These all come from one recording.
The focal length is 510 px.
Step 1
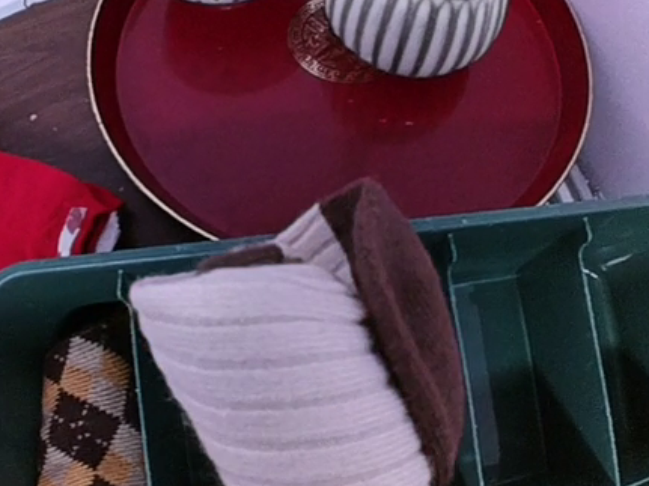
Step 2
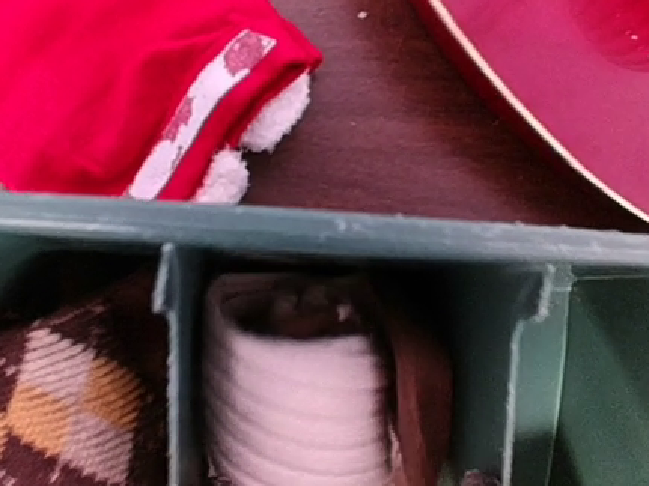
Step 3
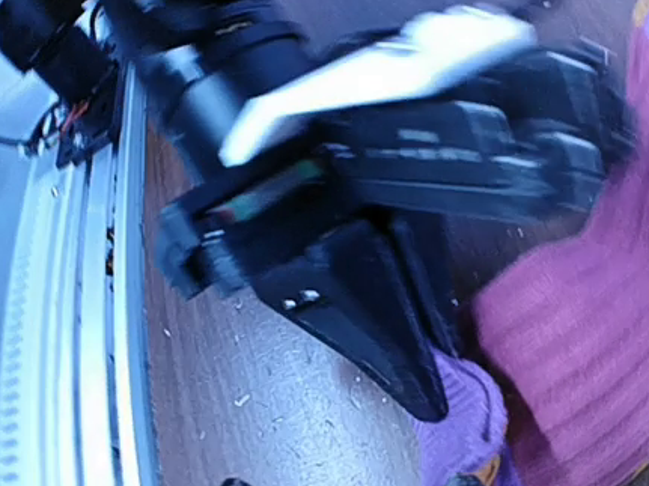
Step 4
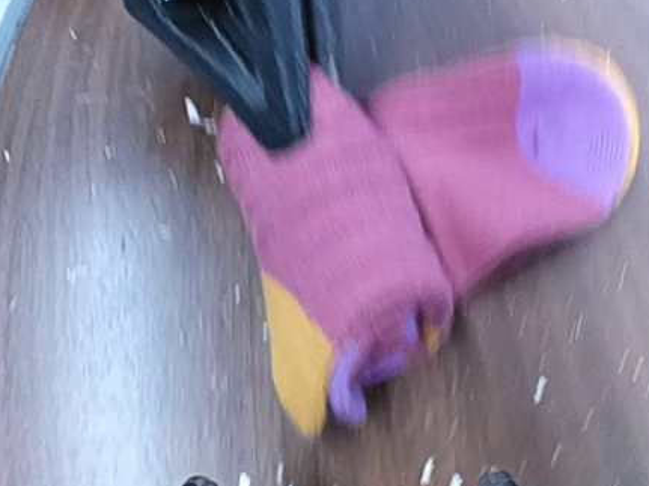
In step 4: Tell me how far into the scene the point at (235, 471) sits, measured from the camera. That's 13.5cm.
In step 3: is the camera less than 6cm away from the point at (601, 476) no
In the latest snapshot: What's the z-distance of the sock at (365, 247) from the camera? I'd estimate 11.9cm.
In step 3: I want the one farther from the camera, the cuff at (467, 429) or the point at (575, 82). Farther: the cuff at (467, 429)
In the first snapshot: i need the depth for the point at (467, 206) The point at (467, 206) sits about 26.7cm away.
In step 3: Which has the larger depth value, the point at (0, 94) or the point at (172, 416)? The point at (0, 94), it's more distant.
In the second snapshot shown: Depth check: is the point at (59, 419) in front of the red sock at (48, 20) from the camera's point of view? yes
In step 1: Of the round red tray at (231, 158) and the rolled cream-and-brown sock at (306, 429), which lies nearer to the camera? The nearer one is the rolled cream-and-brown sock.
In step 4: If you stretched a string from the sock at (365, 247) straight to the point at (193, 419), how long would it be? I get 7.2cm.
